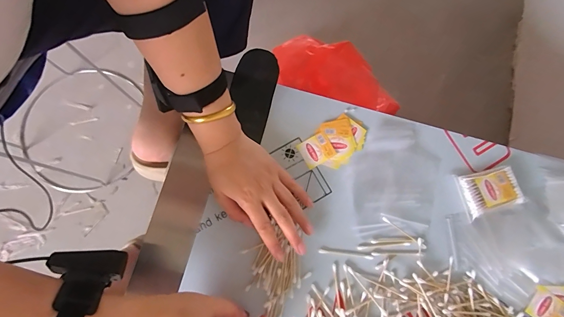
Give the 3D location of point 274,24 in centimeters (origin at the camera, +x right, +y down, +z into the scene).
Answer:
(-2.4, -40.6, 96.0)

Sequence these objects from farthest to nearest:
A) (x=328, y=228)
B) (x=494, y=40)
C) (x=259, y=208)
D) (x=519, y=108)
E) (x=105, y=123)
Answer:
(x=519, y=108), (x=494, y=40), (x=105, y=123), (x=328, y=228), (x=259, y=208)

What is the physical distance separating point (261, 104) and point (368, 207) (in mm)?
209

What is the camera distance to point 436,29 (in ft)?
3.749

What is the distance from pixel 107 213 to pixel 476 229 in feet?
2.771

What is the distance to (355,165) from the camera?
1.457ft

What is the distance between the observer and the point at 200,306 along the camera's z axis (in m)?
0.336

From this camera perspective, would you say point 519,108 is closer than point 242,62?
No

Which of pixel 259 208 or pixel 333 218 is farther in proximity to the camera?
pixel 333 218

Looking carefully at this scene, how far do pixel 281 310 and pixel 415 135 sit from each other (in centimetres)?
30.1

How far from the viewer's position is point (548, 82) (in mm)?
1147

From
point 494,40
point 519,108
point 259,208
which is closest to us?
point 259,208

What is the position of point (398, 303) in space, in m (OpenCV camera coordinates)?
(0.150, 0.187, 0.409)

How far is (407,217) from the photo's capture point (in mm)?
434

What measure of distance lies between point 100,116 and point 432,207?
871mm

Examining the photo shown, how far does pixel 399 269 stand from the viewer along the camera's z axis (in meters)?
0.421

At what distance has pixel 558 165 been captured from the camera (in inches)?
18.53

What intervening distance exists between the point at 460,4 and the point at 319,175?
1034 millimetres

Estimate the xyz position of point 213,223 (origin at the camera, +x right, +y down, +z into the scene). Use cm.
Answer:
(-9.0, 8.6, 41.9)

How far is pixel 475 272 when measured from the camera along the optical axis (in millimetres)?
420

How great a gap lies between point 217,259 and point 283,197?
0.117 m

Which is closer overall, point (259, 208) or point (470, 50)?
point (259, 208)

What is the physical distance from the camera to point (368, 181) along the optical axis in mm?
438
